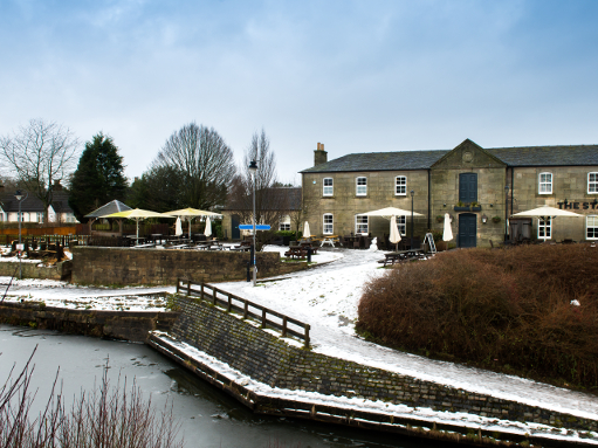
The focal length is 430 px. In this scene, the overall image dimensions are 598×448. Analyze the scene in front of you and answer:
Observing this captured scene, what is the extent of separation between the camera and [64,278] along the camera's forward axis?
78.6 ft

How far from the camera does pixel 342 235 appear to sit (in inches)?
1081

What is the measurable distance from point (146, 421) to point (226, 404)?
18.5 feet

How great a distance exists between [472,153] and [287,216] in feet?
43.7

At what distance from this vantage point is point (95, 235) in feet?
83.2

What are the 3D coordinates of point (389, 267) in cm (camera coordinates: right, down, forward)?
(364, 175, 1722)

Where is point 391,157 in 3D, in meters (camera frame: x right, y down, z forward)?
(6.15, -4.42, 28.38)

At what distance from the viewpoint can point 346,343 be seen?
11.5 metres

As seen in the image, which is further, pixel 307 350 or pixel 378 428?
pixel 307 350

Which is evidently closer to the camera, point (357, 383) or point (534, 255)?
point (357, 383)

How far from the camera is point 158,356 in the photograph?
567 inches

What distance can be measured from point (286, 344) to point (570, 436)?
6.24m

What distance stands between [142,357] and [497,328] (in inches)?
426

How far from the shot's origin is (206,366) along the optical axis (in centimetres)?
1202

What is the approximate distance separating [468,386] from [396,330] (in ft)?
9.67

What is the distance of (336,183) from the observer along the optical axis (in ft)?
91.8

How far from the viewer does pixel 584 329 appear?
963 centimetres

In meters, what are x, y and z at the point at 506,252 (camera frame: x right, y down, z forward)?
(7.27, 0.98, 14.71)

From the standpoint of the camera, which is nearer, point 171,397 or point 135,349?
point 171,397

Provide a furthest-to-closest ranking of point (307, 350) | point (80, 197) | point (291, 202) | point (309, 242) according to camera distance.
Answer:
1. point (80, 197)
2. point (291, 202)
3. point (309, 242)
4. point (307, 350)

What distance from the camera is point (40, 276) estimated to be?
24358 millimetres

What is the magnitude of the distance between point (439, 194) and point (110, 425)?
23.3m

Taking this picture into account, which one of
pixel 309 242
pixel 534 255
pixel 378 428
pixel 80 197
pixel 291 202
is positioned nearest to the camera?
pixel 378 428
